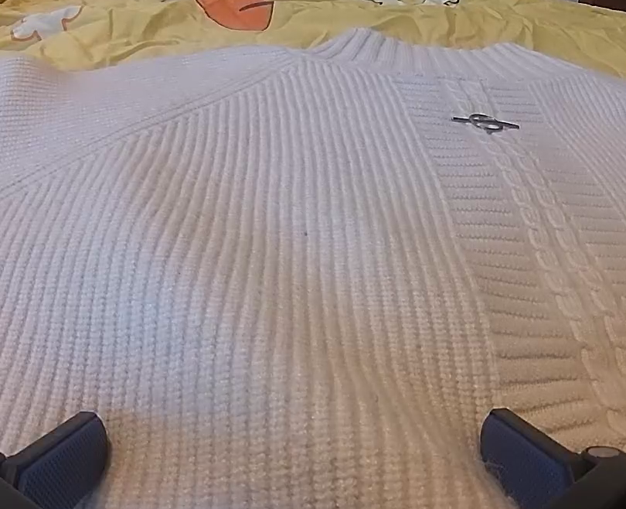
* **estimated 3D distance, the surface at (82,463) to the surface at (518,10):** 0.57 meters.
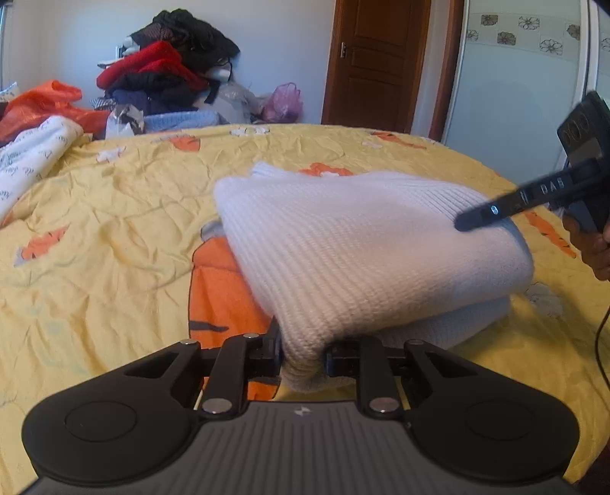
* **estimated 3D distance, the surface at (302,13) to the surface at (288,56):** 0.42 meters.
